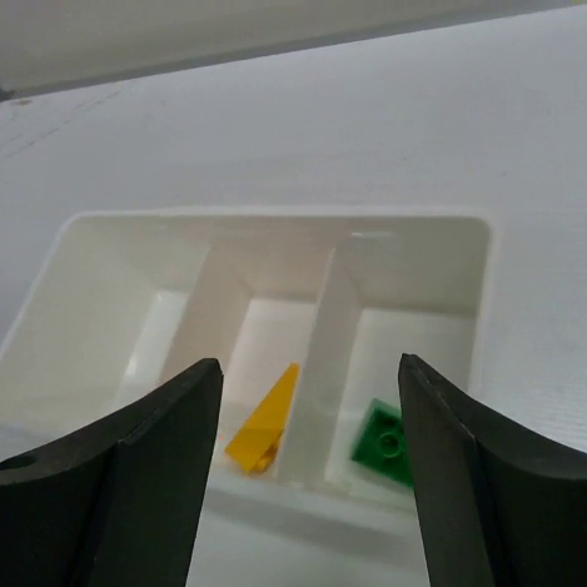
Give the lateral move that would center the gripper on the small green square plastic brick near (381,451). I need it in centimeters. Right 3.3 cm.
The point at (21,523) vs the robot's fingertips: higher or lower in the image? Lower.
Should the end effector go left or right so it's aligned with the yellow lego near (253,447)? Left.
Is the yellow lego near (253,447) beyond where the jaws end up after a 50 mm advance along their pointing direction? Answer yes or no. No.
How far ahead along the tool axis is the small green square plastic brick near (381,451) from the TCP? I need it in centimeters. Approx. 2.2 cm.
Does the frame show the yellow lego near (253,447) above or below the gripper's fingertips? Below.
